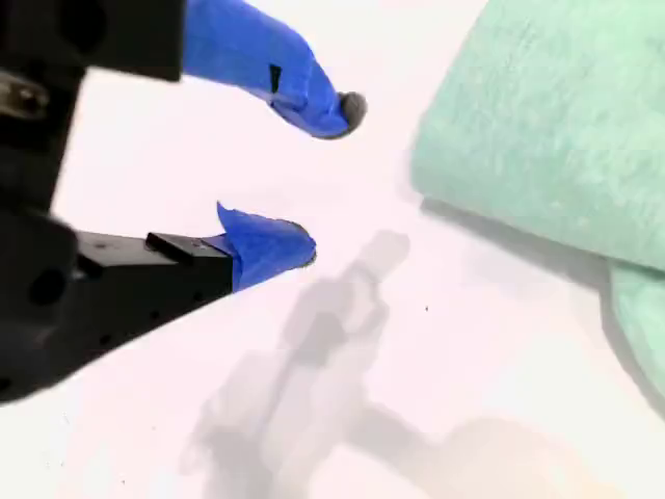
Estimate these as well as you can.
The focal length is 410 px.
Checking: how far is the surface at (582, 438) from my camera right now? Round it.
Approximately 13 centimeters.
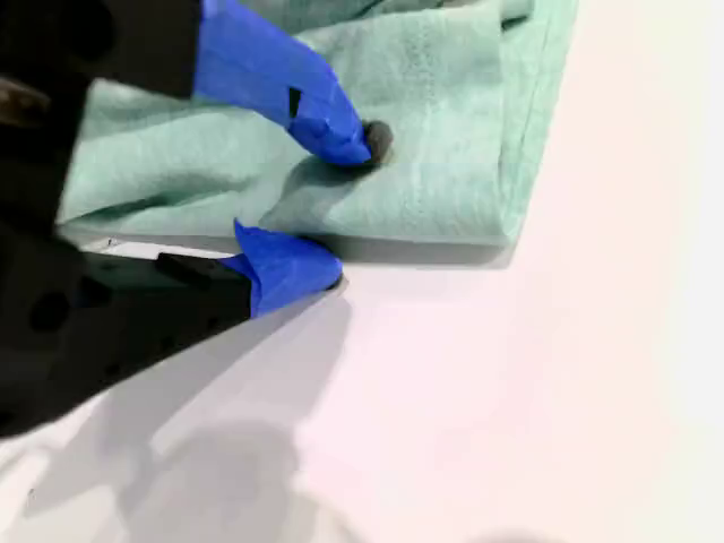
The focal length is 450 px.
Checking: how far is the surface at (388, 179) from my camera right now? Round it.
Approximately 12 centimeters.
